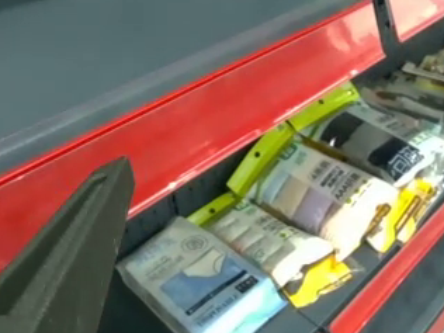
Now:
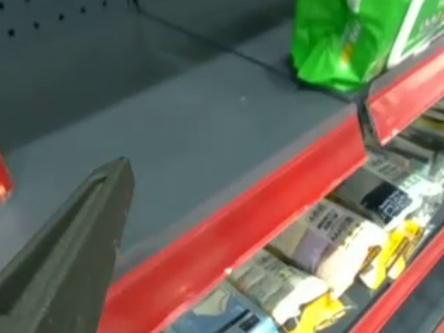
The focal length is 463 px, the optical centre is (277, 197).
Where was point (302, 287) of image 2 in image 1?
[305, 247]
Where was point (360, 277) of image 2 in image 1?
[367, 239]
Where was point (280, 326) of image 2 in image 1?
[280, 288]
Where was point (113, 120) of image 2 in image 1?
[78, 0]
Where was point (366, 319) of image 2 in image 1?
[374, 284]
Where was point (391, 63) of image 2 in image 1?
out of view
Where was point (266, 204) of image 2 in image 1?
[262, 84]
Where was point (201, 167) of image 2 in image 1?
[181, 35]
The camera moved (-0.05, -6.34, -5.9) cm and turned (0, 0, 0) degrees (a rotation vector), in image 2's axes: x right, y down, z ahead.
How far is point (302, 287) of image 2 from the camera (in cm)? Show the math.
Same point in image 1: (305, 247)
Lens distortion: small
Without the rotation = (305, 247) rotated by (0, 0, 0) degrees = (305, 247)
Disparity in y = 247 − 287 = -40 px
Pixels from centre = 247 − 197 = 50 px
Depth = (focal length × move down − pixels from centre × move ahead) ÷ disparity = (463 × (-6.34) − 50 × (-5.9)) ÷ (-40) = (-2935.42 − (-295)) ÷ (-40) = -2640.42 ÷ (-40) = 66.0 cm
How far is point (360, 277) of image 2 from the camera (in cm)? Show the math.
Same point in image 1: (367, 239)
Lens distortion: small
Without the rotation = (367, 239) rotated by (0, 0, 0) degrees = (367, 239)
Disparity in y = 239 − 277 = -38 px
Pixels from centre = 239 − 197 = 42 px
Depth = (focal length × move down − pixels from centre × move ahead) ÷ disparity = (463 × (-6.34) − 42 × (-5.9)) ÷ (-38) = (-2935.42 − (-247.8)) ÷ (-38) = -2687.62 ÷ (-38) = 70.7 cm
